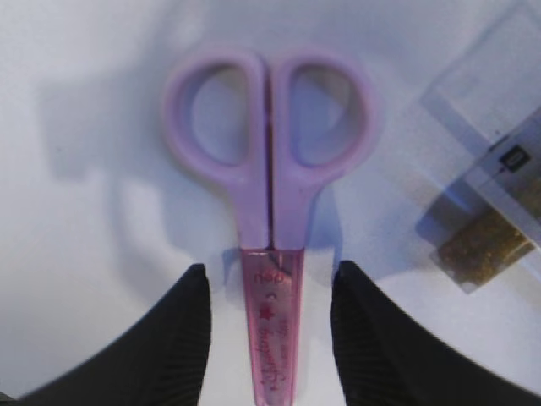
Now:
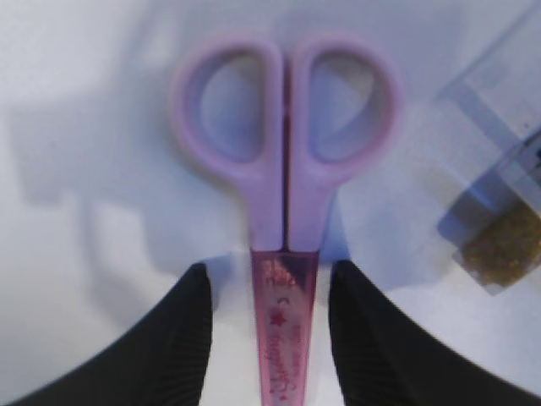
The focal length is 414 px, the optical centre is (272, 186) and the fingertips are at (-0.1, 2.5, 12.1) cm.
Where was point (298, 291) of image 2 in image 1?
[284, 287]
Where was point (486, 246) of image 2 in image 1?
[460, 246]
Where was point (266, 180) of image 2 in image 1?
[252, 183]
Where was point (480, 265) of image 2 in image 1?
[455, 264]
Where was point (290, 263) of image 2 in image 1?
[276, 260]
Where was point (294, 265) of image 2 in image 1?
[280, 262]
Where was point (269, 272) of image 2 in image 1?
[257, 269]
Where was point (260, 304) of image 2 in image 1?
[250, 299]
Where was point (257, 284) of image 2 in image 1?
[246, 281]
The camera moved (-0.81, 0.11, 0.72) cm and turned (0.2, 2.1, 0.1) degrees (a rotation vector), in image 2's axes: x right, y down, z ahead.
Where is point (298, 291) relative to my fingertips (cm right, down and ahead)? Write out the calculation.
In image 1: (284, 287)
Lens distortion: small
With the camera's turn undone = (284, 287) rotated by (-0.2, -2.1, -0.1) degrees = (269, 288)
Parallax in x = 269 − 298 = -29 px
Pixels from centre = 269 − 272 = -3 px
Depth = (focal length × move right − pixels from centre × move ahead) / parallax = (414 × (-0.81) − (-3) × 0.72) / (-29) = (-335.34 − (-2.16)) / (-29) = -333.18 / (-29) = 11.5 cm
Right of the camera = (x − centre x) × depth / focal length = (298 − 272) × 11.5 / 414 = 0.7 cm
Down from the camera = (y − centre y) × depth / focal length = (291 − 186) × 11.5 / 414 = 2.9 cm
From the fingertips = (right, down, depth) − fingertips = (0.7, 2.9, 11.5) − (-0.1, 2.5, 12.1) = (0.8, 0.4, -0.6) cm
Would the fingertips close on that exact spot? yes
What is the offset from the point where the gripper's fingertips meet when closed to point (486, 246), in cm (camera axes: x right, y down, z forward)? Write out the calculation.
In image 1: (460, 246)
Lens distortion: small
With the camera's turn undone = (460, 246) rotated by (-0.2, -2.1, -0.1) degrees = (442, 246)
Parallax in x = 442 − 486 = -44 px
Pixels from centre = 442 − 272 = 170 px
Depth = (focal length × move right − pixels from centre × move ahead) / parallax = (414 × (-0.81) − 170 × 0.72) / (-44) = (-335.34 − 122.4) / (-44) = -457.74 / (-44) = 10.4 cm
Right of the camera = (x − centre x) × depth / focal length = (486 − 272) × 10.4 / 414 = 5.4 cm
Down from the camera = (y − centre y) × depth / focal length = (246 − 186) × 10.4 / 414 = 1.5 cm
From the fingertips = (right, down, depth) − fingertips = (5.4, 1.5, 10.4) − (-0.1, 2.5, 12.1) = (5.5, -1.0, -1.7) cm
Would the fingertips close on that exact spot? no
